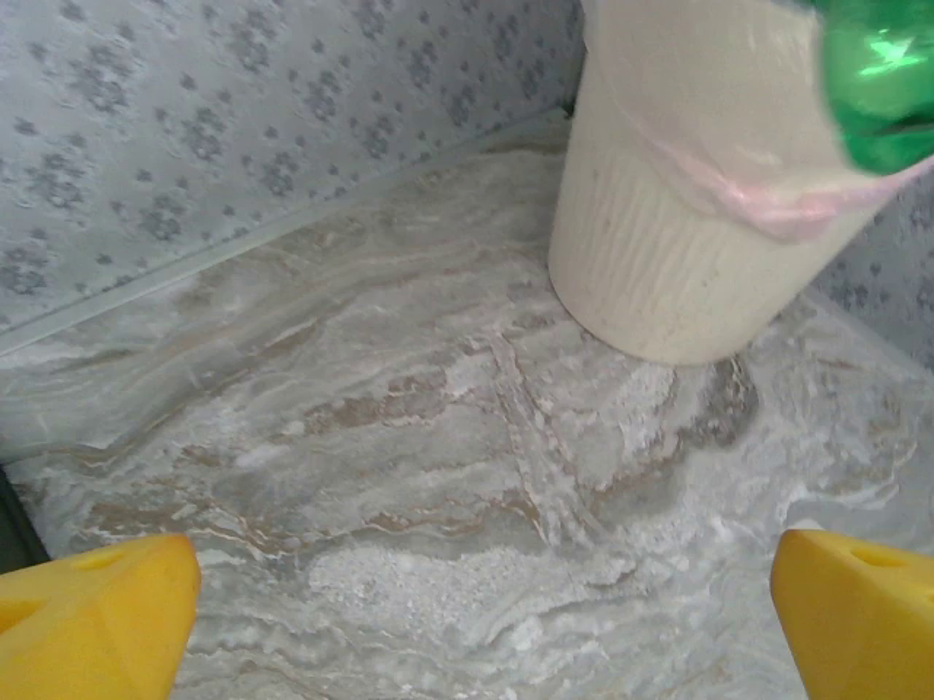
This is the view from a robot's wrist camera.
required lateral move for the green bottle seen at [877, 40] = right
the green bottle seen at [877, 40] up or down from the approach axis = up
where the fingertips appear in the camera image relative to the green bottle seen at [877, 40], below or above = below
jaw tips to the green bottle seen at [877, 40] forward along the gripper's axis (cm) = 22.7
